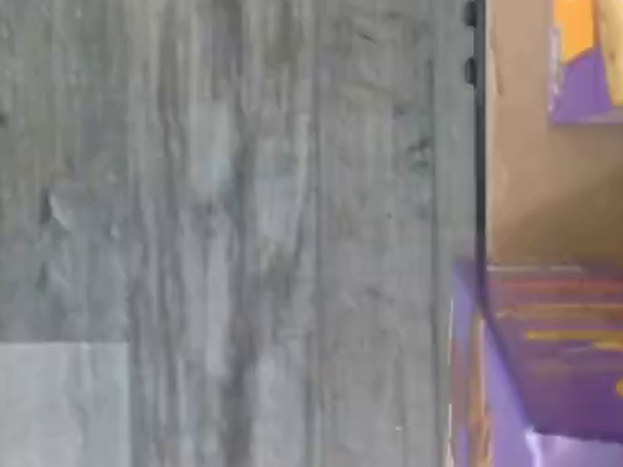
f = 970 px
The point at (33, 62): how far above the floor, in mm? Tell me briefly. Its height is 0 mm.
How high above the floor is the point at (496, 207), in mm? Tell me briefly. It's 68 mm up.
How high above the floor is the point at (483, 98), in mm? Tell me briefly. It's 62 mm up.
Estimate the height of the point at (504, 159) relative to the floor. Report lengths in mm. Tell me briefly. Its height is 68 mm.
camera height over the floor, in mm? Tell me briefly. The camera is at 397 mm.
